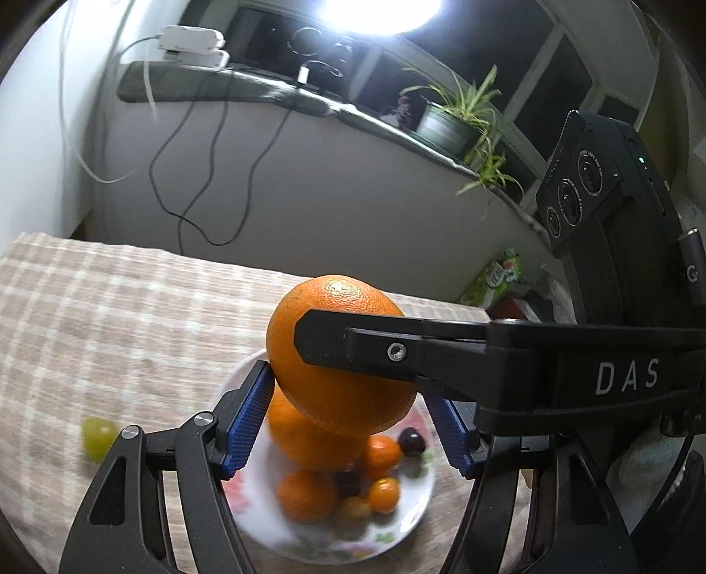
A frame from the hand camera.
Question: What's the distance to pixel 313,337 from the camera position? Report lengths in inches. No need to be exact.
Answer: 3

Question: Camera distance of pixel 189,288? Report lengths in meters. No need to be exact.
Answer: 0.24

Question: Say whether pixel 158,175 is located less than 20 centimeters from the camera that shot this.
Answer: no

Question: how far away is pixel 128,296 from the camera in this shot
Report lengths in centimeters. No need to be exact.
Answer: 20

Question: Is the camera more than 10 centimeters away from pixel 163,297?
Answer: yes

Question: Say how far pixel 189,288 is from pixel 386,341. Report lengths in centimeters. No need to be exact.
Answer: 25

